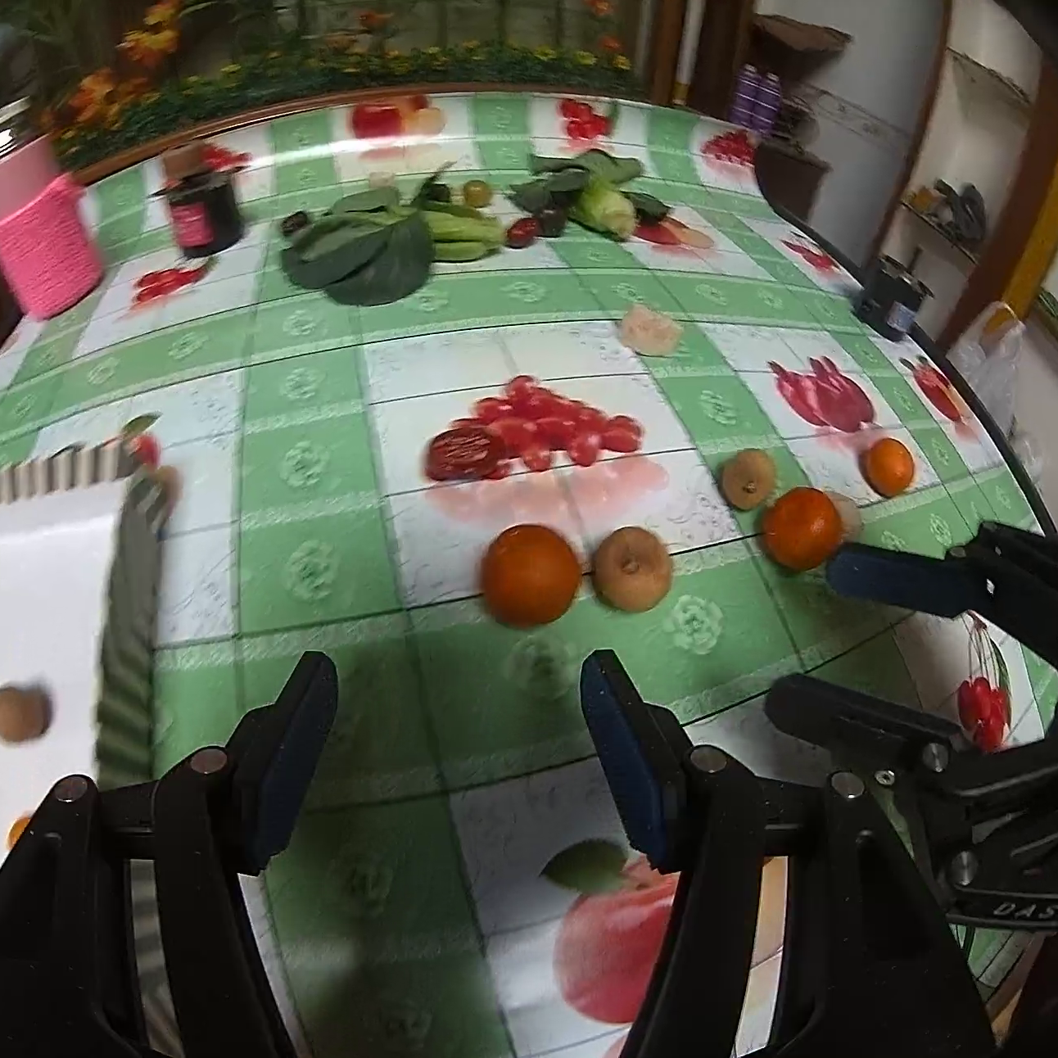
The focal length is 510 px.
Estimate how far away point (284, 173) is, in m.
0.366
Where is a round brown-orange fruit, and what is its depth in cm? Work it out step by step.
Pixel: (530, 564)
Opposite edges: (531, 524), (531, 626)
Size in pixels = 626 - 524 = 102 px
Physical size: about 3.0 cm
Distance = focal length * physical size / size in pixels = 510 * 3.0 / 102 = 15.0 cm
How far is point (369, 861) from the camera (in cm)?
11.9
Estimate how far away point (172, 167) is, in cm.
24.0
